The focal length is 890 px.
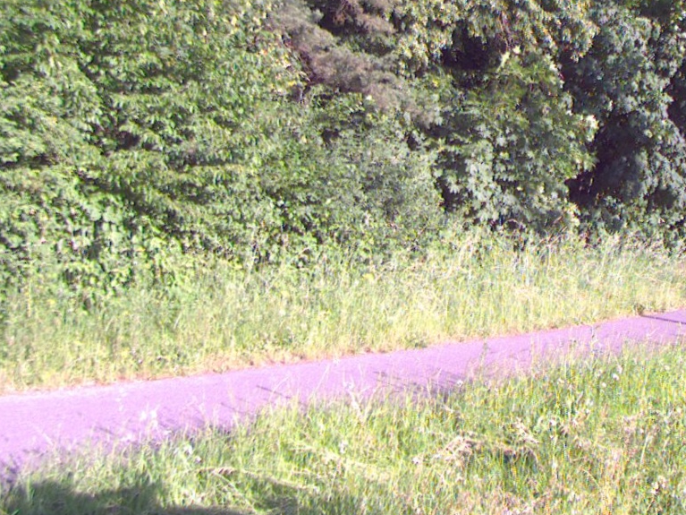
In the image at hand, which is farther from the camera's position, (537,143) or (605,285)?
(537,143)

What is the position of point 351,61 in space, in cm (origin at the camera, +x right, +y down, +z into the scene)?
(16, -288, 1351)

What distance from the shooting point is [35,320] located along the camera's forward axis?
24.7 feet

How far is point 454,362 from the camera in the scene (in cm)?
844

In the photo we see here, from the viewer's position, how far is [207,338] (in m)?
8.46

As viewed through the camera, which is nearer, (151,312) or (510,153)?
(151,312)

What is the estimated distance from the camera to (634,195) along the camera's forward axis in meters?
17.1

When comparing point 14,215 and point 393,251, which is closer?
point 14,215

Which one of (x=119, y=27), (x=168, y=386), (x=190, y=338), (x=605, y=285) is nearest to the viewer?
(x=168, y=386)

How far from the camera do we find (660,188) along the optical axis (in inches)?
728

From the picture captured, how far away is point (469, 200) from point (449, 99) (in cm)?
234

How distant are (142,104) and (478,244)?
5.91m

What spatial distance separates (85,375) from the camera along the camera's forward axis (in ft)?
23.8

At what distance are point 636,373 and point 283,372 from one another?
313 cm

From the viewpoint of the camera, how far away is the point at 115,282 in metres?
8.70

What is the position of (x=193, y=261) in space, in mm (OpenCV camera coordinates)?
(-1506, 33, 9244)

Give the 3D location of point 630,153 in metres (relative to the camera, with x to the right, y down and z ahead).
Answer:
(5.59, -1.94, 16.82)

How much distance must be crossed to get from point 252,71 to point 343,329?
2722 millimetres

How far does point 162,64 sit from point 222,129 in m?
1.05

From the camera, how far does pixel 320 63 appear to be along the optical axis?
1353cm

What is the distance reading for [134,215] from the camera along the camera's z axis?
9.27 m

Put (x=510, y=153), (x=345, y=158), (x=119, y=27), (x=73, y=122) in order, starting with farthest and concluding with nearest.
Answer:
(x=510, y=153) > (x=345, y=158) > (x=73, y=122) > (x=119, y=27)

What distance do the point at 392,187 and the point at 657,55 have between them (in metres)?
7.96
